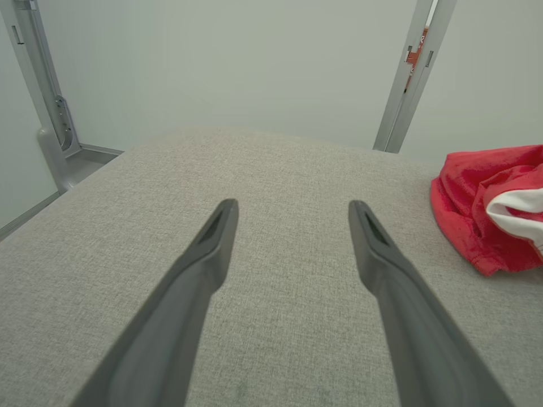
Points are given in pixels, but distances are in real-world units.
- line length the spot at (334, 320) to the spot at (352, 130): 624 millimetres.
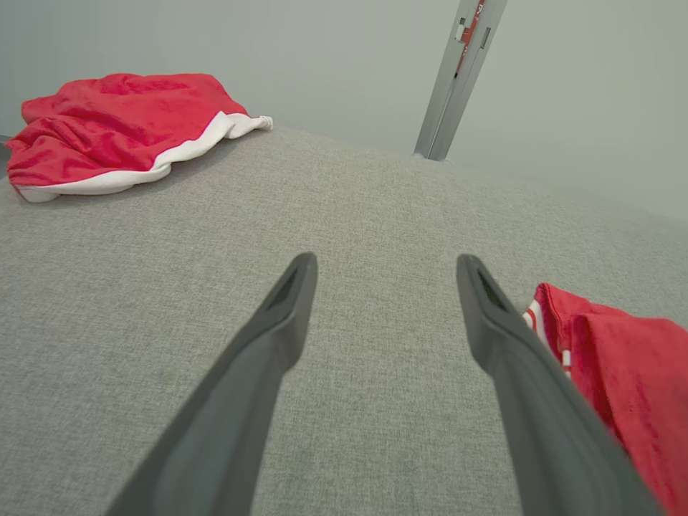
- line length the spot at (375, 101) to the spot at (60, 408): 665 millimetres.
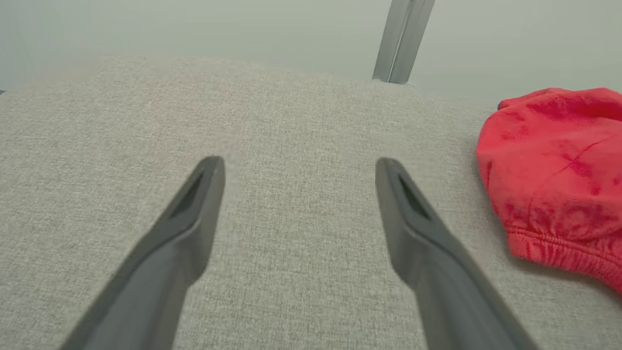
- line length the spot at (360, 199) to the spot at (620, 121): 208 millimetres.
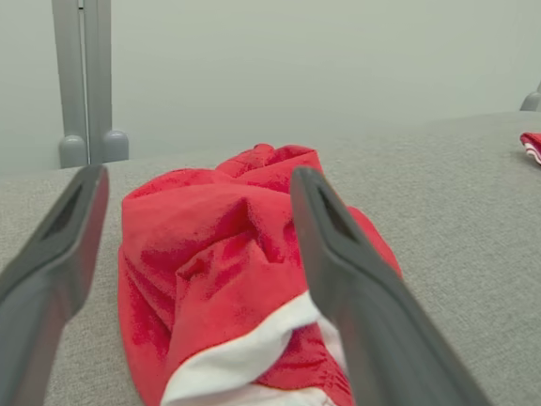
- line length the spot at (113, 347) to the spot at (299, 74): 624 millimetres.
